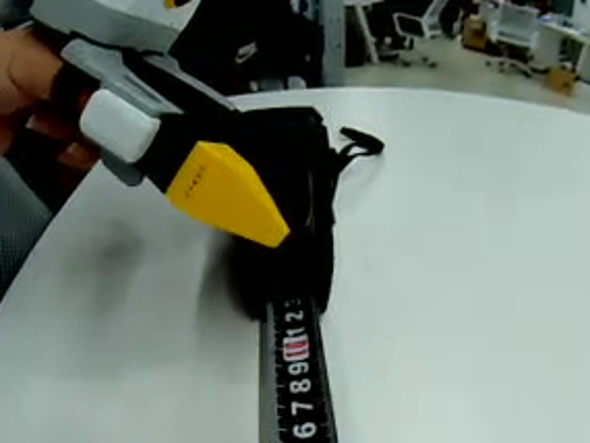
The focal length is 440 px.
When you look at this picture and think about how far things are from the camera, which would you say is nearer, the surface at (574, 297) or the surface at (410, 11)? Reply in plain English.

In this photo, of the surface at (574, 297) and the surface at (410, 11), the one closer to the camera is the surface at (574, 297).

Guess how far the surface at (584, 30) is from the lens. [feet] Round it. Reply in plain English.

The depth of the surface at (584, 30) is 12 ft.

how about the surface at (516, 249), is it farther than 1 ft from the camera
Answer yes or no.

No.

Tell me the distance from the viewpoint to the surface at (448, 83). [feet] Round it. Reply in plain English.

The depth of the surface at (448, 83) is 10 ft.

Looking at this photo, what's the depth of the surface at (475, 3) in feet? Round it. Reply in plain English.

Measured from the camera, the surface at (475, 3) is 14 ft away.

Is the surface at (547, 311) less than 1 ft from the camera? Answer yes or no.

Yes.

